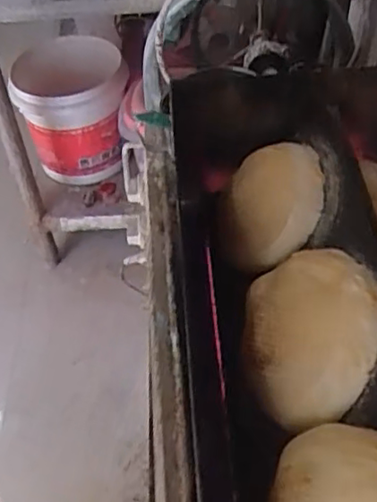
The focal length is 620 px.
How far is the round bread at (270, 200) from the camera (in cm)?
59.5
